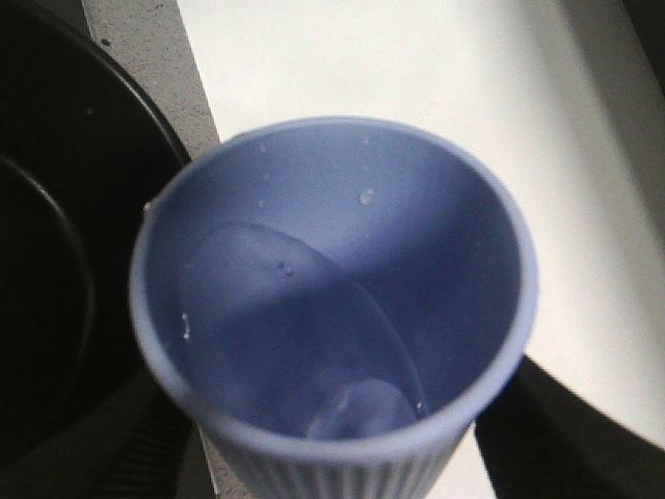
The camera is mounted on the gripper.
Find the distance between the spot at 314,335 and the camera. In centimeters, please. around 16.6 cm
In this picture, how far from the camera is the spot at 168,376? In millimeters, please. around 89 mm
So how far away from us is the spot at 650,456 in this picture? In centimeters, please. around 7.4 cm
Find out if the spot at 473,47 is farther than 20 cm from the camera yes
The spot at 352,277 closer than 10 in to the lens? yes
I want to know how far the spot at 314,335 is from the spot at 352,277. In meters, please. around 0.023 m
